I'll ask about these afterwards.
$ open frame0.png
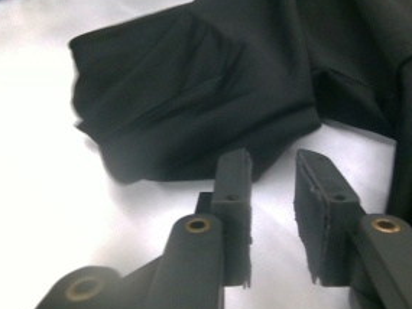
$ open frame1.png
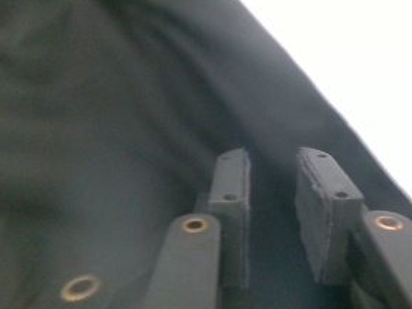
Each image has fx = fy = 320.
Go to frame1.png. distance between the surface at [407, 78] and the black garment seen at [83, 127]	178 millimetres.
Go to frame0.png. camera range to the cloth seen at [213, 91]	166 millimetres.
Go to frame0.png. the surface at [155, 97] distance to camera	171 millimetres.
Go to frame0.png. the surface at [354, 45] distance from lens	172 millimetres.
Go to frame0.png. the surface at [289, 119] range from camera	147 millimetres.
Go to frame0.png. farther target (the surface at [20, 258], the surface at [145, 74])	The surface at [145, 74].
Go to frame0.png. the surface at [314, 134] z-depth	156 millimetres.
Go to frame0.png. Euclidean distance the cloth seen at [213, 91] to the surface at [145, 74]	40 millimetres.
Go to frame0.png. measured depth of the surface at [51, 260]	148 millimetres.
